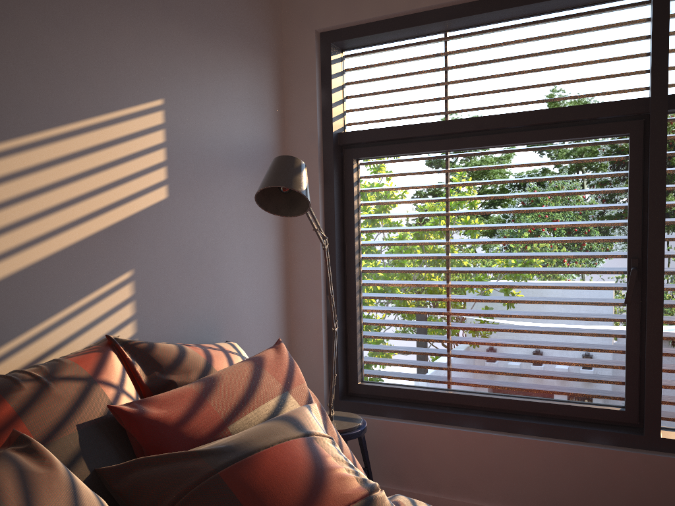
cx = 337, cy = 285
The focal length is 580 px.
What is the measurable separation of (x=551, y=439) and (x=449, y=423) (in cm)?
46

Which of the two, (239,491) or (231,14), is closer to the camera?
(239,491)

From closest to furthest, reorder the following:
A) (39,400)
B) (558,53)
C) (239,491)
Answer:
(239,491)
(39,400)
(558,53)

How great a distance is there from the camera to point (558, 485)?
254cm

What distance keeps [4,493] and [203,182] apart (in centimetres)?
160

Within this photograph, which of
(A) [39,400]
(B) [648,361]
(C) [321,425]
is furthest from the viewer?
(B) [648,361]

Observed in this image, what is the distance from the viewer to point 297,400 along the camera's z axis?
73.2 inches

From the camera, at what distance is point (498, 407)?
2.76 m

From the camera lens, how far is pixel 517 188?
2689 mm

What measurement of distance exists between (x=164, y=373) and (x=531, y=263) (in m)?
1.71

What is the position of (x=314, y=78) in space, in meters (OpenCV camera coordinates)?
(-0.12, -1.03, 2.92)

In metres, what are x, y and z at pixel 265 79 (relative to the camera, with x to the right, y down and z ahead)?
(-0.35, -1.00, 2.84)

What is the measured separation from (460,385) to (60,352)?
6.01 feet

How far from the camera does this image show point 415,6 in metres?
2.66

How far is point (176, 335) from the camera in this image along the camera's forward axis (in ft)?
7.61

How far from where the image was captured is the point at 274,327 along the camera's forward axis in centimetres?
295

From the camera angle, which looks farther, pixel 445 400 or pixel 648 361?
pixel 445 400

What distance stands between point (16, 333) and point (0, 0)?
951mm

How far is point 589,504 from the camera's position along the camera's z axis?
8.17 ft

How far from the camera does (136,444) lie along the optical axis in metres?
1.53

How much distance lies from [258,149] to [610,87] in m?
1.58

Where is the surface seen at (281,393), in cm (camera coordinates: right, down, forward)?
(-18, 34, 183)
